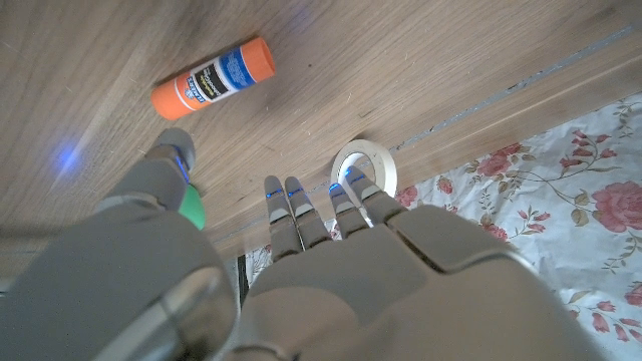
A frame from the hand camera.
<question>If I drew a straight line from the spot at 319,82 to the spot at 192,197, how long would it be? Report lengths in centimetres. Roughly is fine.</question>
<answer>25</answer>
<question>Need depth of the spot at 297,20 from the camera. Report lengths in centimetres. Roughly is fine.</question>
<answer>18</answer>
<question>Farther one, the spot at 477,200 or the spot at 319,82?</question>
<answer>spot at 477,200</answer>
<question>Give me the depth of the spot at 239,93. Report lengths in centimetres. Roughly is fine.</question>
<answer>23</answer>
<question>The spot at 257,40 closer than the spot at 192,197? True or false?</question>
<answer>true</answer>
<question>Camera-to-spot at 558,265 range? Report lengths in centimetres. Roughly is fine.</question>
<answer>42</answer>
